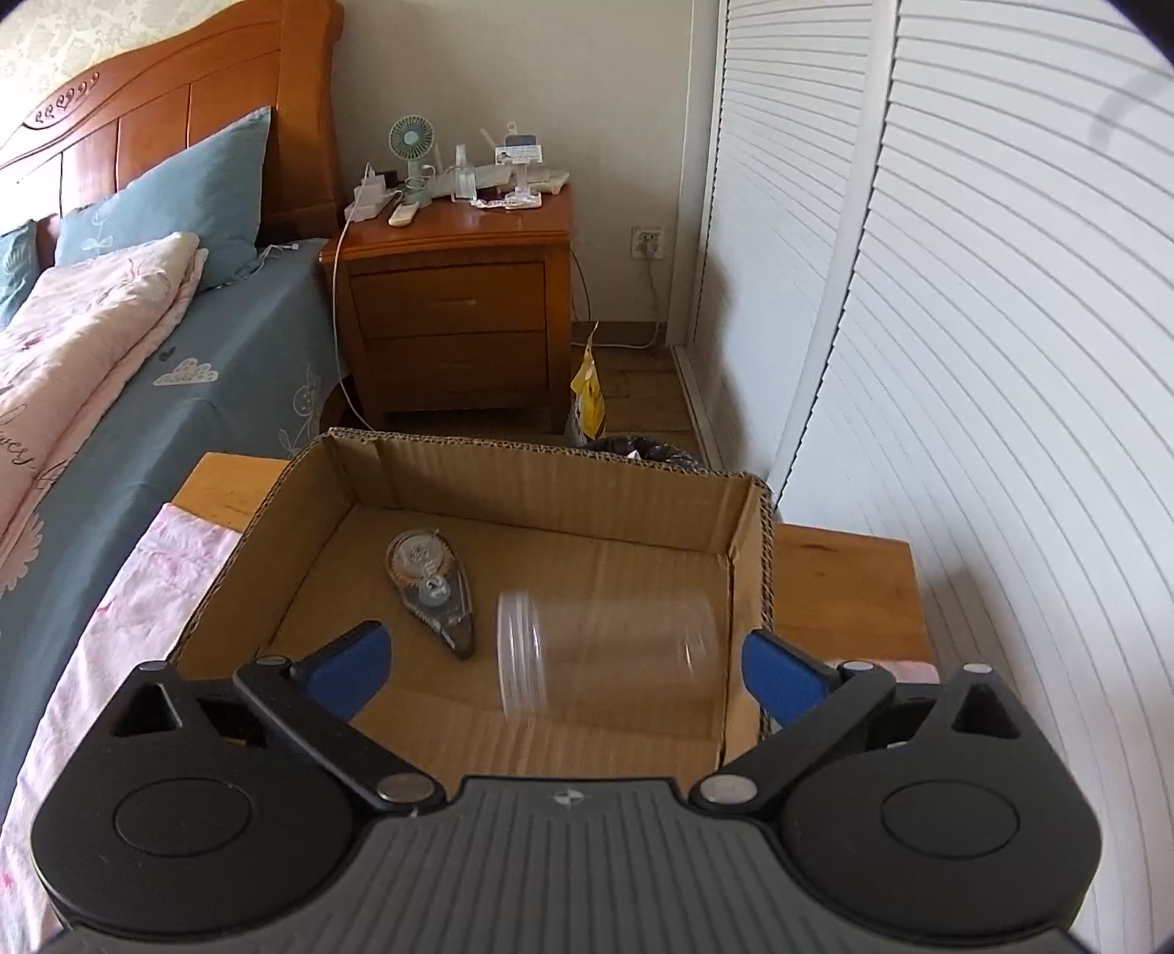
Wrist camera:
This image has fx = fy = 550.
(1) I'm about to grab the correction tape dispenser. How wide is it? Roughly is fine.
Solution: Roughly 0.03 m.
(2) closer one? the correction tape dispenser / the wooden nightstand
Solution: The correction tape dispenser.
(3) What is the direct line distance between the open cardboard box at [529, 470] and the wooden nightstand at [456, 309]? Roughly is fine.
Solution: Roughly 0.81 m.
